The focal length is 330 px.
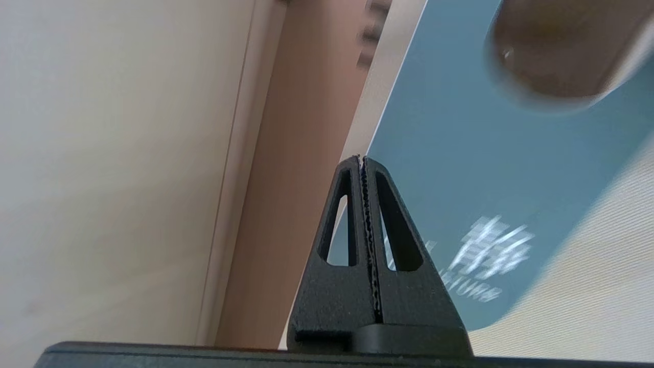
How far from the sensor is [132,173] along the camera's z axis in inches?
17.69

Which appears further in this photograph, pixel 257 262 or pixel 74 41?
pixel 257 262

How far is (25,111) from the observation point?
335mm

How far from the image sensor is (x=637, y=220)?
0.512ft

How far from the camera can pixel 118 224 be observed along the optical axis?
468 mm

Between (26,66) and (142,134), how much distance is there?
133 millimetres

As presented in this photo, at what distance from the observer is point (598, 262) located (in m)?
0.17

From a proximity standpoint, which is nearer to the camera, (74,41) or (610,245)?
(610,245)

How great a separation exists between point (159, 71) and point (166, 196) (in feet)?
0.63

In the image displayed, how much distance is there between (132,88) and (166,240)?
0.26 m

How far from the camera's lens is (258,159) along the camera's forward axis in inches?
24.01

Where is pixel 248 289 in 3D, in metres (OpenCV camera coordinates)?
(-0.169, 0.226, 0.706)

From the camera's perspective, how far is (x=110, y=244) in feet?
1.55

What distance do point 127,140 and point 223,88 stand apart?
0.15 metres

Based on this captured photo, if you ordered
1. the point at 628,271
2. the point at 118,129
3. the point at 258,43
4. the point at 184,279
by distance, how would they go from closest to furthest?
the point at 628,271
the point at 118,129
the point at 258,43
the point at 184,279

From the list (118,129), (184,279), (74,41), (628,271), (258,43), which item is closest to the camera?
(628,271)

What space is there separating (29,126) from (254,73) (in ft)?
0.92

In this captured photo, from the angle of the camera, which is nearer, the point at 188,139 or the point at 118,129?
the point at 118,129

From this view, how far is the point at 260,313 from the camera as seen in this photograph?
2.337ft

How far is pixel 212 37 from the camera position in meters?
0.43

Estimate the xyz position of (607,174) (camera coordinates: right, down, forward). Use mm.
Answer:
(132, -4, 152)

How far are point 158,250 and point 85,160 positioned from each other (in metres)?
0.20

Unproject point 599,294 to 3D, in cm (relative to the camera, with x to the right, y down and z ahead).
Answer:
(14.4, 5.9, 17.1)
